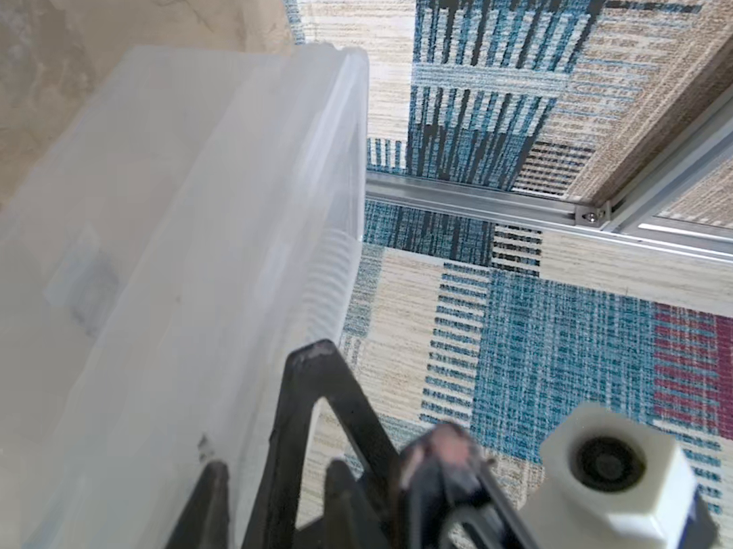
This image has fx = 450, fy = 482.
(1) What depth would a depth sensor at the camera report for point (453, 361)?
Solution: 24.7 inches
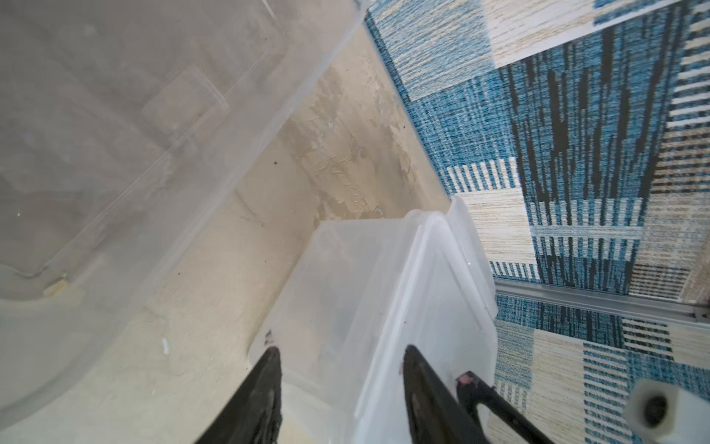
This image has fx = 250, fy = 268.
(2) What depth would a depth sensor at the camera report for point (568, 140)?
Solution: 13.1 inches
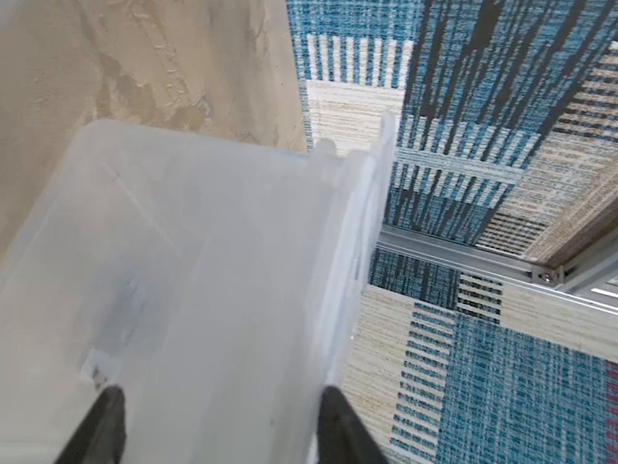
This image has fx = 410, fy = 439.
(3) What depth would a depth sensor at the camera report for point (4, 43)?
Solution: 4.1 inches
